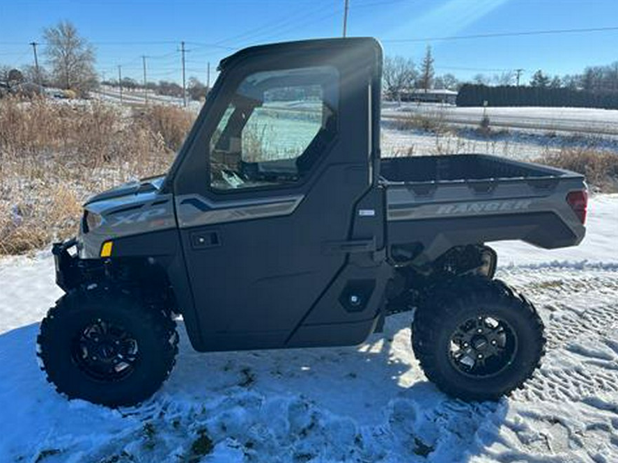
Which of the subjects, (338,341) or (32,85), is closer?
(338,341)

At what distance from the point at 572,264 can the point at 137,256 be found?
4.62m

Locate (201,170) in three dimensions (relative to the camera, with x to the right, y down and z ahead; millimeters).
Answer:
(-608, -348, 2653)

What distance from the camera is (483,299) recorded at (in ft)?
9.29

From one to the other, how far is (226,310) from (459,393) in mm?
1533

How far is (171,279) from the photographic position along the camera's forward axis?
9.15 ft

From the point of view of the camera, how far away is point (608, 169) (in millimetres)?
11494

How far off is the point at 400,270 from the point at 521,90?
66.0m

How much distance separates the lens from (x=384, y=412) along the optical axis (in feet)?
9.22

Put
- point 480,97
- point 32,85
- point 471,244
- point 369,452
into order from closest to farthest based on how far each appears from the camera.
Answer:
point 369,452 < point 471,244 < point 32,85 < point 480,97

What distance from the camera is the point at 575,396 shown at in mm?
2949

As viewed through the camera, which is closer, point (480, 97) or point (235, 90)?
point (235, 90)

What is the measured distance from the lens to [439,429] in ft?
8.79

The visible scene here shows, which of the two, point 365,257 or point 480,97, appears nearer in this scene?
point 365,257

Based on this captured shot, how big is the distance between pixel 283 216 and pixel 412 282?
1145mm

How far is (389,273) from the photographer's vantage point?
2865 millimetres

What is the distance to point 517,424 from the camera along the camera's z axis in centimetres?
271

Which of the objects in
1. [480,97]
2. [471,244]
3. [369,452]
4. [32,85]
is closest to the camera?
[369,452]

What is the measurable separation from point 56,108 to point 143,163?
7.51 feet

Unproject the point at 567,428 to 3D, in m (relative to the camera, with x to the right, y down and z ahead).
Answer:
(1.48, 1.13, 2.69)

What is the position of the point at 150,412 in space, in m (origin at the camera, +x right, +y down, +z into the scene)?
(-0.96, 1.09, 2.82)

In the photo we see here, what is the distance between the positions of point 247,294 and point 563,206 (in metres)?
2.00

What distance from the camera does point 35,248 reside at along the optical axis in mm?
5758
